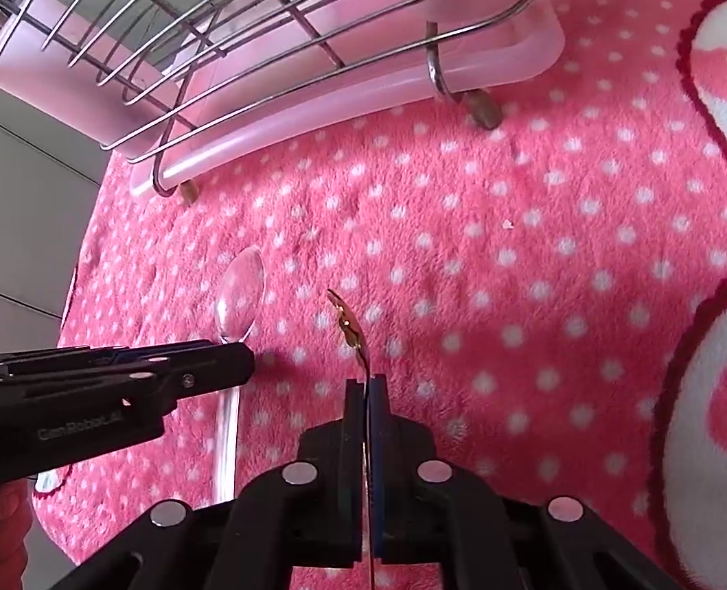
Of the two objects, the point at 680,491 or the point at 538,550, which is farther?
the point at 680,491

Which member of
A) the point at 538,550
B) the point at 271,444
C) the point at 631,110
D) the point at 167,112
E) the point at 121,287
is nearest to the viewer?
the point at 538,550

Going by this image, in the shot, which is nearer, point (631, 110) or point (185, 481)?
point (631, 110)

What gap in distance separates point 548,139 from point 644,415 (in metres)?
0.108

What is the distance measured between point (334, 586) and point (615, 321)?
13.8cm

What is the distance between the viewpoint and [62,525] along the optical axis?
23.4 cm

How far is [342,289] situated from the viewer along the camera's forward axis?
17.2cm

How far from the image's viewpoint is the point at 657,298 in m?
0.110

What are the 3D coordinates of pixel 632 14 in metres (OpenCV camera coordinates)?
(0.129, -0.132, 0.137)

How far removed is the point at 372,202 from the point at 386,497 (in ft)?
0.431

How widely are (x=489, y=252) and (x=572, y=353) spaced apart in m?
0.047

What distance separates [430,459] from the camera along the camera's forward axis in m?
0.088

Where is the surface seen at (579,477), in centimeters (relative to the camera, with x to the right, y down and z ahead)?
(6.6, 5.7, 10.9)

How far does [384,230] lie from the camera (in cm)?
17.2

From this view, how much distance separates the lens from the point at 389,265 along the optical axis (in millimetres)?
165

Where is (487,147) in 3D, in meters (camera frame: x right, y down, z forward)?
(0.051, -0.060, 0.161)

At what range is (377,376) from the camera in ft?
0.402

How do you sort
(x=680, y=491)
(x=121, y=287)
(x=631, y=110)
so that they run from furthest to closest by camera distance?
1. (x=121, y=287)
2. (x=631, y=110)
3. (x=680, y=491)

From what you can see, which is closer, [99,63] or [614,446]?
[614,446]

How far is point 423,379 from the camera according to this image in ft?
0.476

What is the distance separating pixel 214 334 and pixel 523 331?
14.6cm

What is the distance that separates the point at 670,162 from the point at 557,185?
4.7 centimetres

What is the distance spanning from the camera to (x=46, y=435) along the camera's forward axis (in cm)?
8.1
